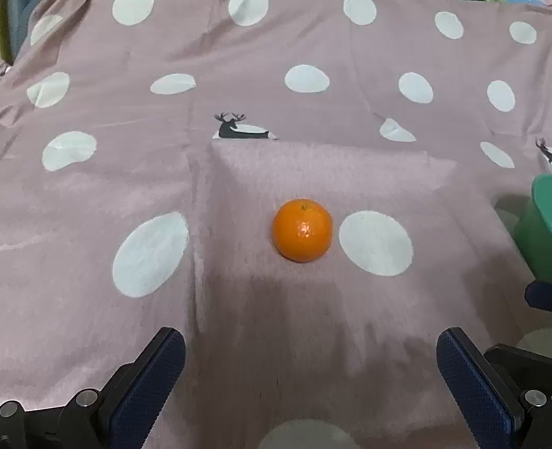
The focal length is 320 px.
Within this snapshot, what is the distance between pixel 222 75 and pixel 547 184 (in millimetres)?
471

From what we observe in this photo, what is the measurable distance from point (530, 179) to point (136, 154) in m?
0.557

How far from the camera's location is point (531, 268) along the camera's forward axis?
22.2 cm

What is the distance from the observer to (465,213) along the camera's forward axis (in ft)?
0.919

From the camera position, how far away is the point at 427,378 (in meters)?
0.185

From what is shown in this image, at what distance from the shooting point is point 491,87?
1.620 ft

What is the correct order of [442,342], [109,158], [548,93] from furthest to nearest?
[548,93], [109,158], [442,342]

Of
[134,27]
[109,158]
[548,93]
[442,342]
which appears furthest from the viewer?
[548,93]

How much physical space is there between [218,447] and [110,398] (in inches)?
3.88

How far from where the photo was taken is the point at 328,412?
0.552ft

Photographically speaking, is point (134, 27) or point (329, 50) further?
point (329, 50)

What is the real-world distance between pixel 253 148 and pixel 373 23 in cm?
40.2

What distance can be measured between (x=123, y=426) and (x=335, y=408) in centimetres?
14.4

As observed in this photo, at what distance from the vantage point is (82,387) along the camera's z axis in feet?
0.483

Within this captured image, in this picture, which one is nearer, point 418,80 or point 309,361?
point 309,361

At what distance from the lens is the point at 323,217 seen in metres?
0.231

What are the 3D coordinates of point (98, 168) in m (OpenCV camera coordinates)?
(-0.179, -0.057, 0.285)

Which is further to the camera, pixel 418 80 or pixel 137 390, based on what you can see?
pixel 418 80

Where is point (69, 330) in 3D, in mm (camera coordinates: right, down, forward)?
(-144, 69, 178)

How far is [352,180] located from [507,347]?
22.4 cm

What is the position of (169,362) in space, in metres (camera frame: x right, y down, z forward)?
(-0.037, 0.046, 0.098)

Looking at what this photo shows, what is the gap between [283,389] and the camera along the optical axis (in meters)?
0.177

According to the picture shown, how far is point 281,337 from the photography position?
0.660 feet
